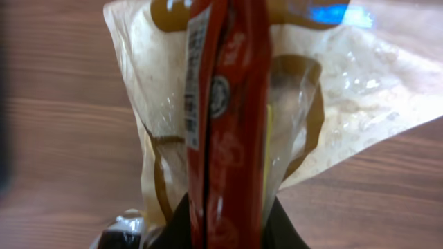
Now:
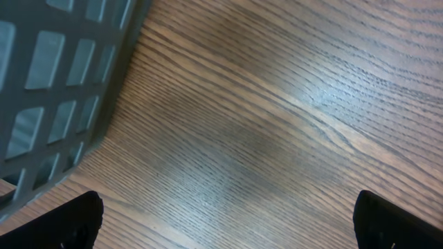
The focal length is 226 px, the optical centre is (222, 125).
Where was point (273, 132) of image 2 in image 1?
[99, 129]
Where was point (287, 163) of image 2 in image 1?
[116, 143]
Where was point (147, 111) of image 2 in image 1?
[25, 148]
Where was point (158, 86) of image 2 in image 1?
[25, 131]
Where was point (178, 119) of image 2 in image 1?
[45, 145]
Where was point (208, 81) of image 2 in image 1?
[51, 116]
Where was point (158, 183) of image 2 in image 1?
[52, 190]
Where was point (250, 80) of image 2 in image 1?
[73, 106]
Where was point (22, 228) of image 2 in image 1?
on the gripper
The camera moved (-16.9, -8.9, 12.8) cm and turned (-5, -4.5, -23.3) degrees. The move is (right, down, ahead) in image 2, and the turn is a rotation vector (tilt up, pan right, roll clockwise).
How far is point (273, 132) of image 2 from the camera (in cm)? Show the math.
Same point in image 1: (99, 129)
Lens distortion: small
Without the rotation = (99, 129) rotated by (5, 4.5, 23.3) degrees = (131, 66)
Parallax in x = 131 − 273 = -142 px
Pixels from centre = 131 − 222 = -91 px
Depth = (focal length × move right − pixels from centre × move ahead) / parallax = (226 × (-16.9) − (-91) × 12.8) / (-142) = (-3819.4 − (-1164.8)) / (-142) = -2654.6 / (-142) = 18.7 cm
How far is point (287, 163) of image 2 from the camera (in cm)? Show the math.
Same point in image 1: (116, 143)
Lens distortion: small
Without the rotation = (116, 143) rotated by (5, 4.5, 23.3) degrees = (141, 85)
Parallax in x = 141 − 287 = -146 px
Pixels from centre = 141 − 222 = -81 px
Depth = (focal length × move right − pixels from centre × move ahead) / parallax = (226 × (-16.9) − (-81) × 12.8) / (-146) = (-3819.4 − (-1036.8)) / (-146) = -2782.6 / (-146) = 19.1 cm
